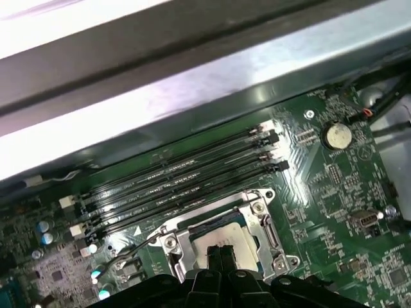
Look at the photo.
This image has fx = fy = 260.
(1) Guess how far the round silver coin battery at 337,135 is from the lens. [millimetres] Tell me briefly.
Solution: About 194 millimetres.
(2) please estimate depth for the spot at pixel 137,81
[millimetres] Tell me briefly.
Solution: Maybe 43 millimetres.
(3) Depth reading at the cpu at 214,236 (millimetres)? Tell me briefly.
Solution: It's 184 millimetres away.
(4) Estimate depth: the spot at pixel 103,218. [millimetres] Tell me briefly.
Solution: That's 186 millimetres.
